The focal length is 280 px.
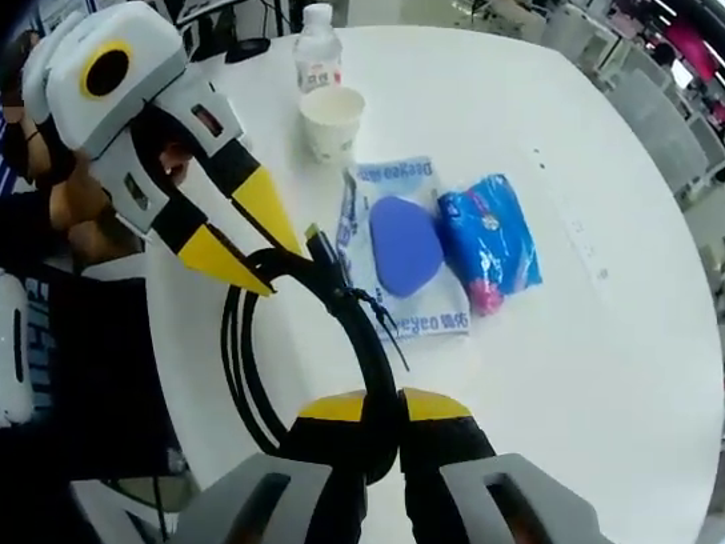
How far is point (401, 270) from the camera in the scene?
0.924 ft

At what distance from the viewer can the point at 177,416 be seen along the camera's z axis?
232mm

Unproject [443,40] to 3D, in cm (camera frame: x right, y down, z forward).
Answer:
(18.0, -54.7, 48.3)

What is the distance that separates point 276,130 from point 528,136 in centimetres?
40.9

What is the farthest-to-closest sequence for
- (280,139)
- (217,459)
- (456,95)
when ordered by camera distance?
(456,95) > (280,139) > (217,459)

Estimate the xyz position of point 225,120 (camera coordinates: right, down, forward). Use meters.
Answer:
(-0.070, -0.074, 0.115)

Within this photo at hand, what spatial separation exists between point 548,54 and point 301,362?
3.502 feet

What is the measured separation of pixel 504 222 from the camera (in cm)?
25.4

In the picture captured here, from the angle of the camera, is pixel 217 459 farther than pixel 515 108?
No

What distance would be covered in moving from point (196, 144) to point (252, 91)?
14.89 inches

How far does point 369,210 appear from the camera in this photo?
0.996 feet

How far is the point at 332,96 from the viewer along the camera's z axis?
10.61 inches

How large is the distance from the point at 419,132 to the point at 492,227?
194 millimetres

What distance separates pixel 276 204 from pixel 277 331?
6.99 inches

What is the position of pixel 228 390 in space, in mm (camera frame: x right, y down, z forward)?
(-138, 120, 248)

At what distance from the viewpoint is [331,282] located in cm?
11.9

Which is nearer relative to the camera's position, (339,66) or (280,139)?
(339,66)

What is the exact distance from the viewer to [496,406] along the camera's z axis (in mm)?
254

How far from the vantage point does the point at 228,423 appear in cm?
23.7

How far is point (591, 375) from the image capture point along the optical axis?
26.4 centimetres

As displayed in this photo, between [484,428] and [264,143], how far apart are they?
442mm

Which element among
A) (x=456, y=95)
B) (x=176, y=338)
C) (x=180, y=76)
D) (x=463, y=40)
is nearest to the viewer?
(x=180, y=76)

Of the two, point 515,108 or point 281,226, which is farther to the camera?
point 515,108
